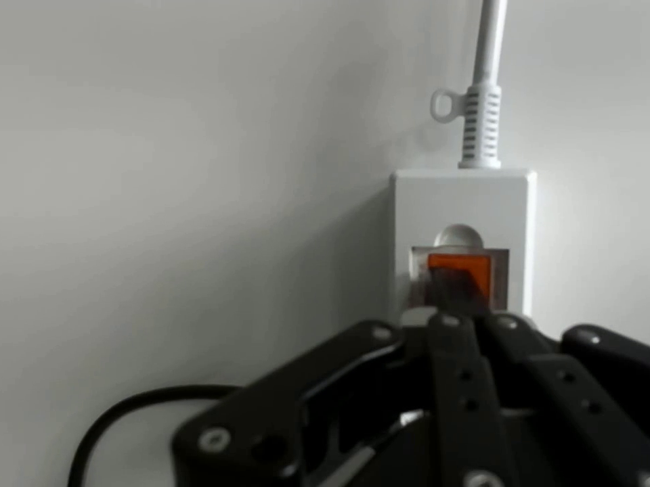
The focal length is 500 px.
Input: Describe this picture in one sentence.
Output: A black gripper reaches toward an orange-red switch on a white electrical unit with a white cord, against a pale surface with a black cable at the lower left.
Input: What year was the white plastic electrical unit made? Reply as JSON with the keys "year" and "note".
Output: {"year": null, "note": "The photo doesn't show when it was made."}
Input: What depth does the camera see point (521, 179) at? Measure in centimeters. Return JSON.
Output: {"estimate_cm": 15.6}
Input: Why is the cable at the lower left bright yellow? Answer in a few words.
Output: It isn't yellow; it's black.
